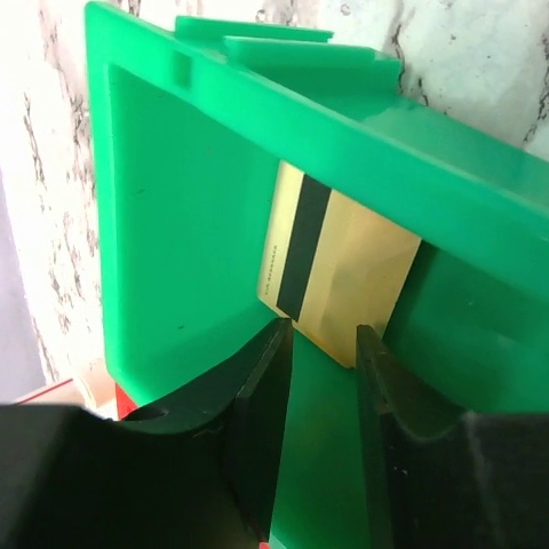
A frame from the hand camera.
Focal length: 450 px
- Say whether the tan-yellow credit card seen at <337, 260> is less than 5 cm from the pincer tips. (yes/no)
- Yes.
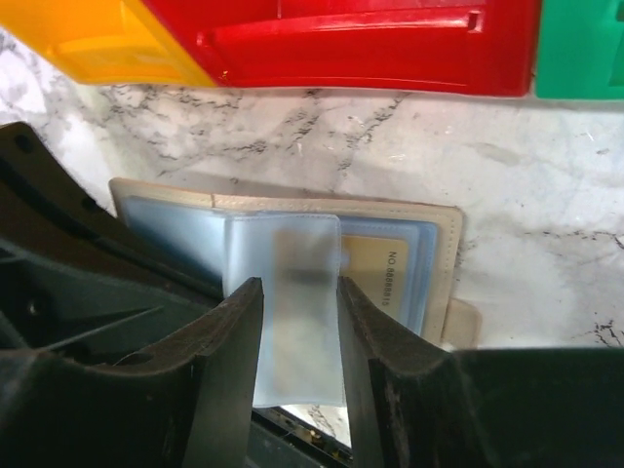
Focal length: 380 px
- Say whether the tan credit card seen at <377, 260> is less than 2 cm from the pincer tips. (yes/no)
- No.
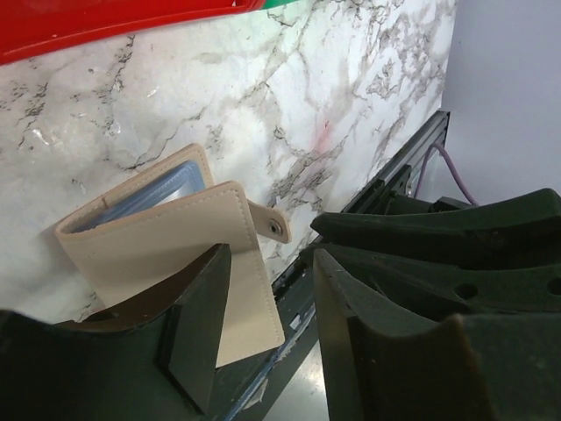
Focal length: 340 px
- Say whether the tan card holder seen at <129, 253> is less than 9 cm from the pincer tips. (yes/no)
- Yes.
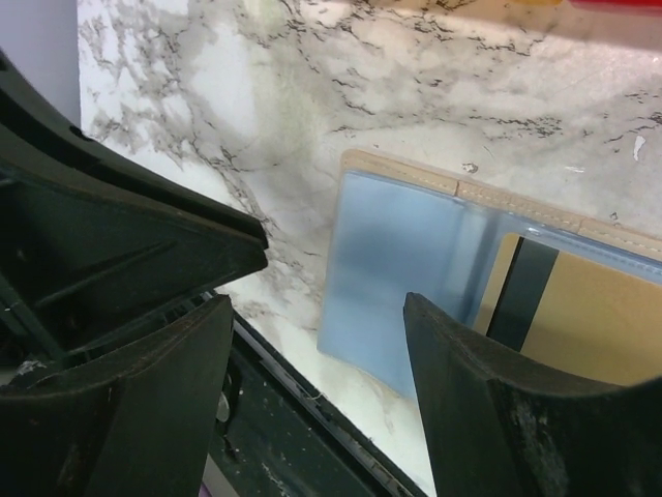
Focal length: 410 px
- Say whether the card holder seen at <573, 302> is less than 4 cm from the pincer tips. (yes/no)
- No.
